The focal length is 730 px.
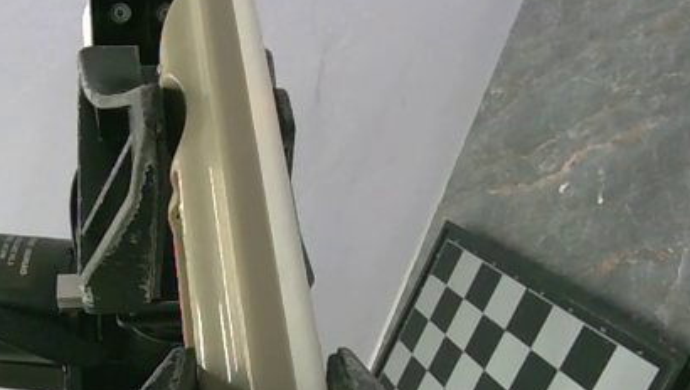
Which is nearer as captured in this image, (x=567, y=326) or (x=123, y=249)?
(x=123, y=249)

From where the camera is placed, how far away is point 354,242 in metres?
0.836

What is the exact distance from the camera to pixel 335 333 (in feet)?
2.759

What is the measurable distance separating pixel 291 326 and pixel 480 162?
62.4 cm

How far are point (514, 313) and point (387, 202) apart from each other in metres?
0.306

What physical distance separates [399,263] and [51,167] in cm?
40.1

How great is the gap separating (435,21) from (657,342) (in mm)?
494

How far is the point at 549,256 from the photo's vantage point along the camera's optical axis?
585 millimetres

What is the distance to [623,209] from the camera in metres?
0.535

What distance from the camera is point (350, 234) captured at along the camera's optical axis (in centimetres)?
83.3

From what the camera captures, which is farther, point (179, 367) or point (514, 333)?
point (514, 333)

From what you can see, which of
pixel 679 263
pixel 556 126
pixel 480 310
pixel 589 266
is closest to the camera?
pixel 679 263

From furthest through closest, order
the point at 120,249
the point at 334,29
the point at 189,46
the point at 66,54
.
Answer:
1. the point at 334,29
2. the point at 66,54
3. the point at 120,249
4. the point at 189,46

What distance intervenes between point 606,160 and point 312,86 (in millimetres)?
336

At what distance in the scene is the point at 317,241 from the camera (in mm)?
820

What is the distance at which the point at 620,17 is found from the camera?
24.66 inches

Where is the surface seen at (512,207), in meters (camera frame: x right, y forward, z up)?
(0.145, 0.657, -0.013)

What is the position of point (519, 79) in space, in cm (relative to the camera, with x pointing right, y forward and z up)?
(16.3, 72.7, 10.7)

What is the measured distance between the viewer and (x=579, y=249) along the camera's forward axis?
0.559 m

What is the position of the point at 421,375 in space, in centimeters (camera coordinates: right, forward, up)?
(6.7, 63.7, -16.0)

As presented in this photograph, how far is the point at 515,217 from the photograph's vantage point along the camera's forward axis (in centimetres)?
64.7

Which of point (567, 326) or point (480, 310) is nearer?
point (567, 326)

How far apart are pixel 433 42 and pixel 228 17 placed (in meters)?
0.695
